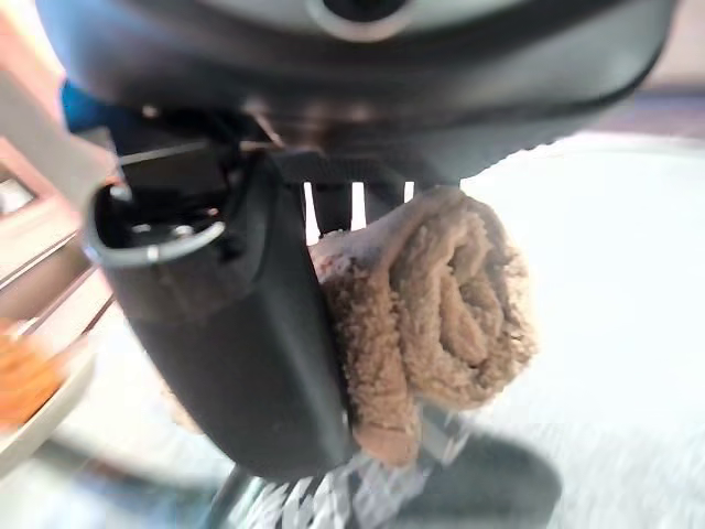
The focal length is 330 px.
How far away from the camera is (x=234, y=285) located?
0.187 feet

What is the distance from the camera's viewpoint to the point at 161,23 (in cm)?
4.1

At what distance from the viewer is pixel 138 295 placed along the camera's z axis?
0.184ft

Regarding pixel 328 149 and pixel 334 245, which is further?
pixel 334 245

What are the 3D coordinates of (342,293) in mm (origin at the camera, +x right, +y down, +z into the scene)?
(-2, 5, 79)

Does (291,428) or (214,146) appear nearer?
(214,146)

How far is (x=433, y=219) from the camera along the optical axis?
3.06 inches

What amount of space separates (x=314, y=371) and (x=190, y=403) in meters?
0.027

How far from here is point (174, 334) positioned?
61 mm

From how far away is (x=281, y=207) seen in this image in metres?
0.063

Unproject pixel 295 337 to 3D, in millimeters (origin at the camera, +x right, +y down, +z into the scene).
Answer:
(-11, 13, 68)

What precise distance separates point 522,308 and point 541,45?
0.061 metres

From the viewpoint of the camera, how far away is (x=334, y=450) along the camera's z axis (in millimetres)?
86

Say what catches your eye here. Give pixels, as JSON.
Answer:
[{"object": "roll", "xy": [441, 321]}]

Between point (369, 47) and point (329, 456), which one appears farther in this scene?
point (329, 456)

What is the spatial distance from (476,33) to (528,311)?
67 mm

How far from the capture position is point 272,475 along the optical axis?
8.8cm
